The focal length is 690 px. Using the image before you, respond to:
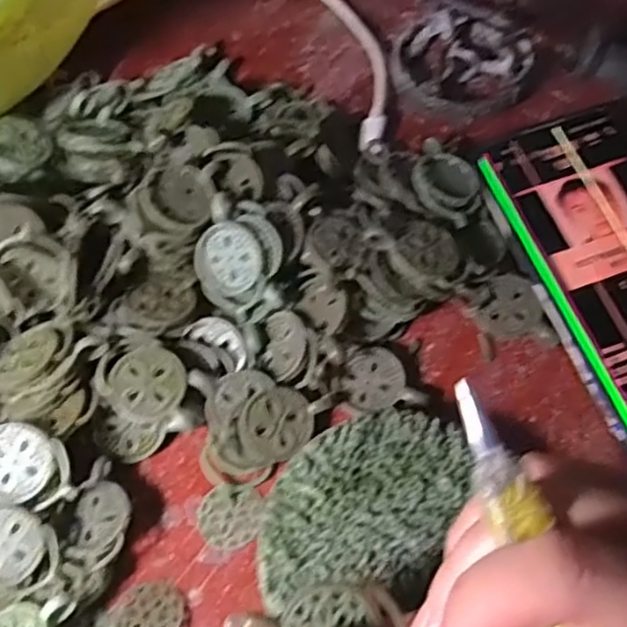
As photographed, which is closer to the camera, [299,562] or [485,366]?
[299,562]

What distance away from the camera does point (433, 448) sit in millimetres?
259

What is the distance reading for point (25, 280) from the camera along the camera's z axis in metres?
0.29

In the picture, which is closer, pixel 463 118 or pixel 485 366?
pixel 485 366

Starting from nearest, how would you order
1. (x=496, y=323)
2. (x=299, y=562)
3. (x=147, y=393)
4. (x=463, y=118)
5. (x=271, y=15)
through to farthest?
(x=299, y=562) → (x=147, y=393) → (x=496, y=323) → (x=463, y=118) → (x=271, y=15)

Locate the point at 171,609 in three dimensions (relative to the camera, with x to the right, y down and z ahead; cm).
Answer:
(-5.5, 11.4, 25.6)

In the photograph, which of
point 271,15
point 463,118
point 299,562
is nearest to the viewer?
point 299,562

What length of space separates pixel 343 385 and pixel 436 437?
0.05 m

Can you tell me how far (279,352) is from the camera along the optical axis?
0.955ft

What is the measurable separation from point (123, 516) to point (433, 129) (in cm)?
23.3

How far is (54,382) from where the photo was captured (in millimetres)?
265

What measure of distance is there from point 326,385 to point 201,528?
7.8cm

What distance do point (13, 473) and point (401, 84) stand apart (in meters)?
0.26

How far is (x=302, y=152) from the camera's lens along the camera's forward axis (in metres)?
0.32

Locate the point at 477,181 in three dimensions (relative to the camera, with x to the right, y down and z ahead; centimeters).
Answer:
(7.5, -5.9, 32.7)

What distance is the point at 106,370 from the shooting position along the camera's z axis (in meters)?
0.28

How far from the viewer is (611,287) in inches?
11.58

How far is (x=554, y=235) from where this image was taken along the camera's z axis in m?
0.31

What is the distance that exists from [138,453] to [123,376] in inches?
1.34

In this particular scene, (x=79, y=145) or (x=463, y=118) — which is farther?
(x=463, y=118)

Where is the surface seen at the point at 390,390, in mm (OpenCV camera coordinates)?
(32, 33, 290)

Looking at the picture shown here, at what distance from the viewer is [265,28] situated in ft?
1.27

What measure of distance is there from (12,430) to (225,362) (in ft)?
0.28
